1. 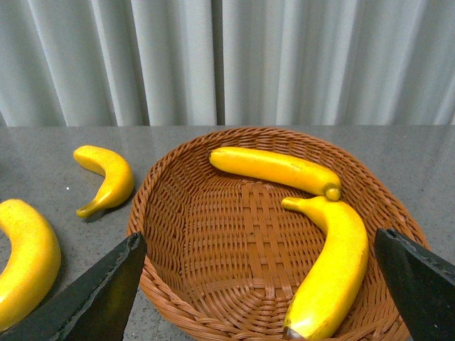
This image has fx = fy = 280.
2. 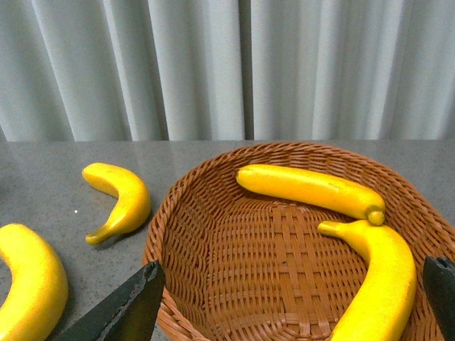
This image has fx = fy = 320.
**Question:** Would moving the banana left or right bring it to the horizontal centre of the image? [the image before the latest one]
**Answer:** right

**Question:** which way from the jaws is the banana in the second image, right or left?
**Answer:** left

